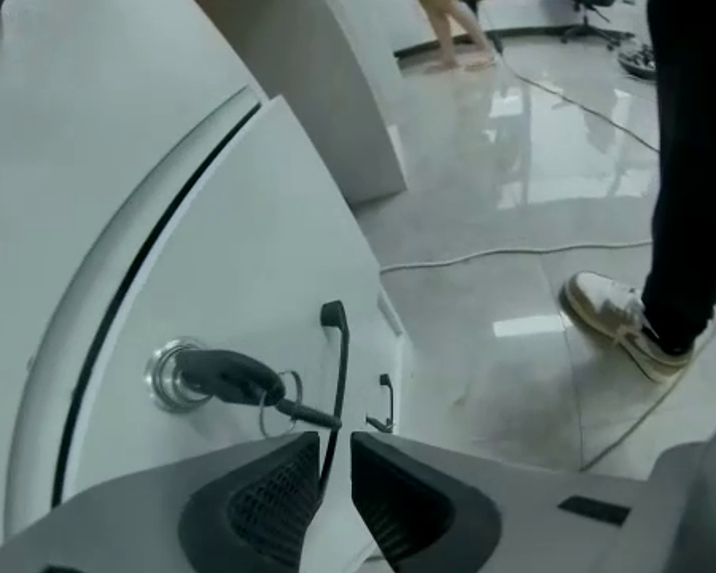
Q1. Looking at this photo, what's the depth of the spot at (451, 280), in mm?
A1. 521 mm

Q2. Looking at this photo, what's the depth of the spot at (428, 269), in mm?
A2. 556 mm

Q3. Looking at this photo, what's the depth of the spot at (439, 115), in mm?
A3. 952 mm

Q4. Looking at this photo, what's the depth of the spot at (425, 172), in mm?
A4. 752 mm

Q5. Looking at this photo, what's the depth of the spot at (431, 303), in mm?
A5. 509 mm

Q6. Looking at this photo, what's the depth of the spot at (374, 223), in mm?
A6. 703 mm

